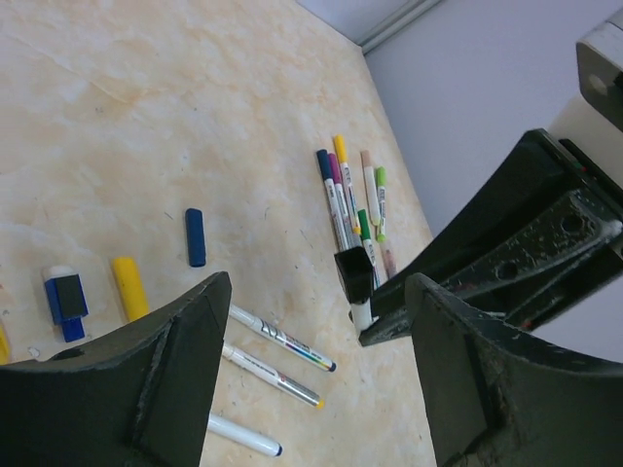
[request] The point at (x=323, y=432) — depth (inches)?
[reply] 12.3 in
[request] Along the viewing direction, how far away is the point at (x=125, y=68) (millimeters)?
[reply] 283 mm
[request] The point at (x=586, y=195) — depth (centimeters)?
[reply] 15.4 cm
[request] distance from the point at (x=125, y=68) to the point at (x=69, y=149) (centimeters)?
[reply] 9.0 cm
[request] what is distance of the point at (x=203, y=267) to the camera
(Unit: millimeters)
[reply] 278 mm
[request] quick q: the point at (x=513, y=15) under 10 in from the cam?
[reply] no
